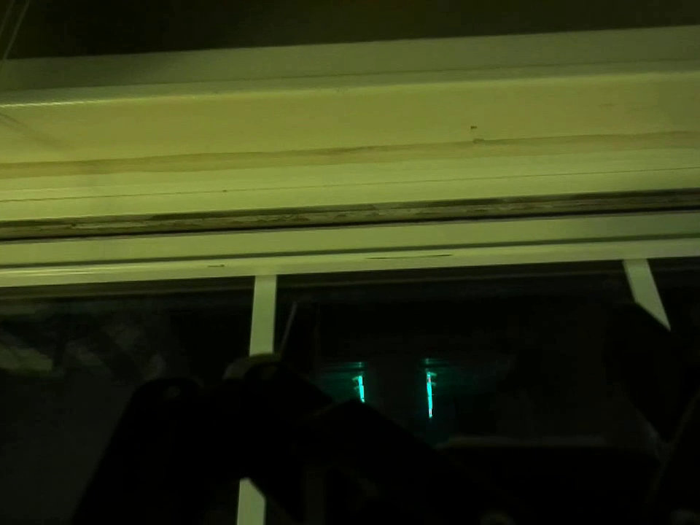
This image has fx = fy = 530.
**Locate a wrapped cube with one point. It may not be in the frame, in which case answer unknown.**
unknown

